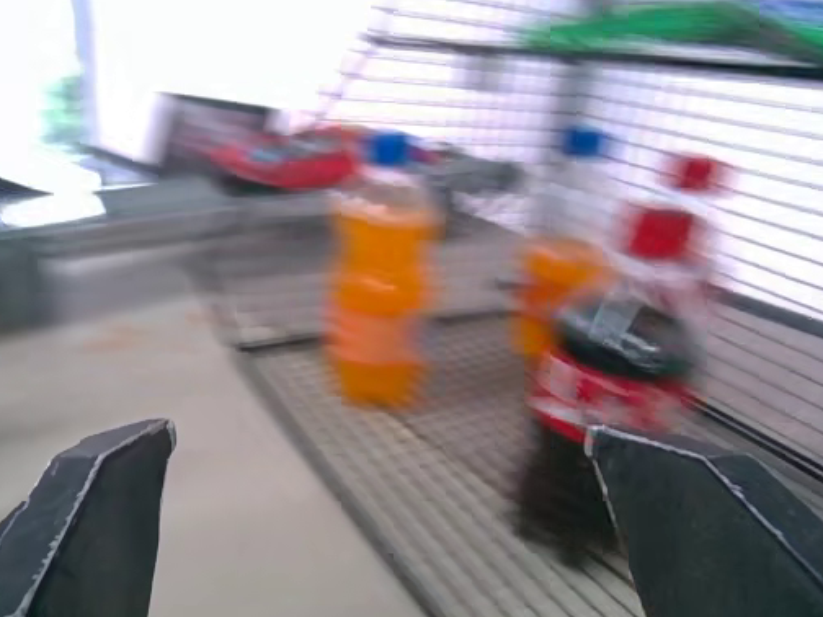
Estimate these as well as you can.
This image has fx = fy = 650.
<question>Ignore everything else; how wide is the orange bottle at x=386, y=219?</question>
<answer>Approx. 5.5 cm.</answer>
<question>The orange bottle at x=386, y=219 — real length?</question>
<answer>Approx. 15.6 cm.</answer>
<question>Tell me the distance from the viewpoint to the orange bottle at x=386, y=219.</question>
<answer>Approx. 34.8 cm.</answer>
